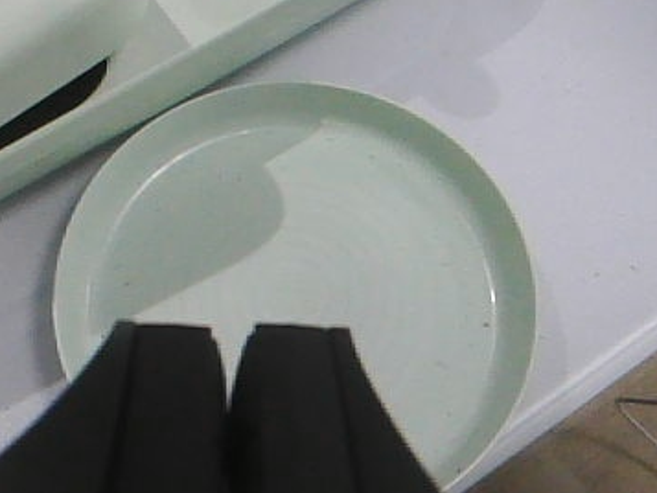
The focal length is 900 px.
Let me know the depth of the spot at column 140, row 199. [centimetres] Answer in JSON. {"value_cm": 37}
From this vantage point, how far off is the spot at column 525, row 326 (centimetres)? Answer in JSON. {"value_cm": 35}
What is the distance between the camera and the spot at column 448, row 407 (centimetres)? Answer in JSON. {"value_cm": 35}
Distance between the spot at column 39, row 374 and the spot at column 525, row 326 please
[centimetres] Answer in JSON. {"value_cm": 19}
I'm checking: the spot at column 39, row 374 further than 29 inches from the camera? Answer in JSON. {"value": false}
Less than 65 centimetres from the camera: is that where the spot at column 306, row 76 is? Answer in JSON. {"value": true}
